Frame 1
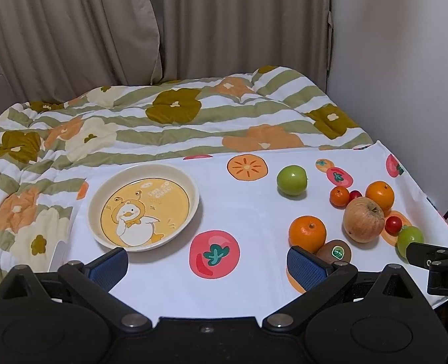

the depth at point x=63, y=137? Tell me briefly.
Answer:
About 0.937 m from the camera.
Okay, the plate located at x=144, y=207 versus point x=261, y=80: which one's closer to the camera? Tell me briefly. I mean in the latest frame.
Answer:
The plate located at x=144, y=207, it seems.
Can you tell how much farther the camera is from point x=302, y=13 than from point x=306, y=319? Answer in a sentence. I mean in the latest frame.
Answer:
It's 1.102 m farther away.
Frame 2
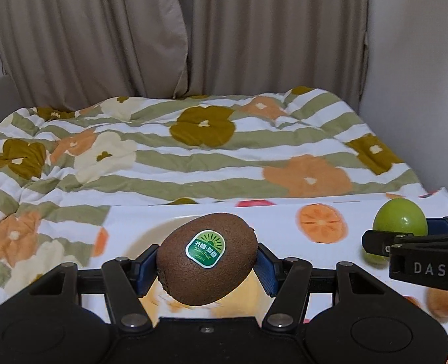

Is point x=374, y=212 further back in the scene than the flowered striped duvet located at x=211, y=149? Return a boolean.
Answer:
false
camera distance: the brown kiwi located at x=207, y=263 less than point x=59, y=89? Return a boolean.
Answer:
true
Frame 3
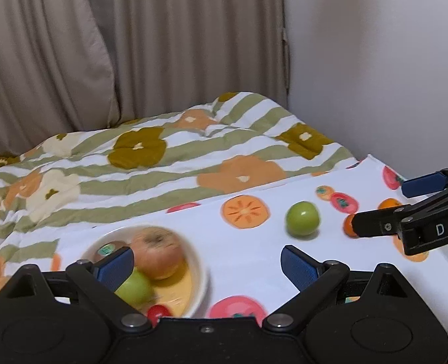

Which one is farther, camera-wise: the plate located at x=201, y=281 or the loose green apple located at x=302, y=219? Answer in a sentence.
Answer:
The loose green apple is deeper.
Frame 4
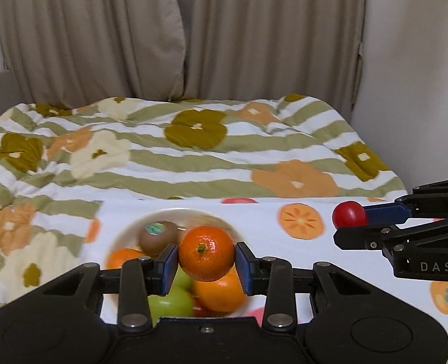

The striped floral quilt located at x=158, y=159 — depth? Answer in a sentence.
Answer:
The camera is 0.831 m from the striped floral quilt located at x=158, y=159.
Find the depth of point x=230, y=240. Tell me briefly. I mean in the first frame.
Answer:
0.372 m, roughly.
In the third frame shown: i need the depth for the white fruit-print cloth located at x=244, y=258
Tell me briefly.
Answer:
0.349 m.
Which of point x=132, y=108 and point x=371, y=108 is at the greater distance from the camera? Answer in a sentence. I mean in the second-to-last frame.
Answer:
Point x=132, y=108 is farther.
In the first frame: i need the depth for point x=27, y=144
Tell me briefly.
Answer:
Approximately 0.875 m.
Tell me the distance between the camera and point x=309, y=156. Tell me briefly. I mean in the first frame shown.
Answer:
Looks like 0.524 m.
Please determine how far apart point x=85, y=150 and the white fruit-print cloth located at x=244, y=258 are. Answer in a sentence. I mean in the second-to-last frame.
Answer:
I get 0.995 m.
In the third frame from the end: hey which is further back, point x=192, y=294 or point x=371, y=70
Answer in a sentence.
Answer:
Point x=371, y=70 sits farther back.
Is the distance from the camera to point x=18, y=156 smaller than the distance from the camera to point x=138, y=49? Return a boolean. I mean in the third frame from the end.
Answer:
true
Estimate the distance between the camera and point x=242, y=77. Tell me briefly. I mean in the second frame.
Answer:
Roughly 1.277 m.
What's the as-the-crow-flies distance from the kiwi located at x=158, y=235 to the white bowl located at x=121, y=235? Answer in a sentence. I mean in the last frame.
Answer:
It's about 0.058 m.
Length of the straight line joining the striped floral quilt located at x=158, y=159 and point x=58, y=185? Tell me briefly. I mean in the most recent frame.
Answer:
0.374 m or so.
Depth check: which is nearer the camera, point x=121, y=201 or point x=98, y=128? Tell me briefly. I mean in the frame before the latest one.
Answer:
Point x=121, y=201.
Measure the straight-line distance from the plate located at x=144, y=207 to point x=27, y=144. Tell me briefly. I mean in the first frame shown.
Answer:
Just about 0.921 m.
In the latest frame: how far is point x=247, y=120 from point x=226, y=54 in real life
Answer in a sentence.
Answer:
They're about 0.497 m apart.
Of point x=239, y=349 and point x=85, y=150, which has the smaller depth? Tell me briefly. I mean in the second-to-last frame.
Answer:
Point x=239, y=349.
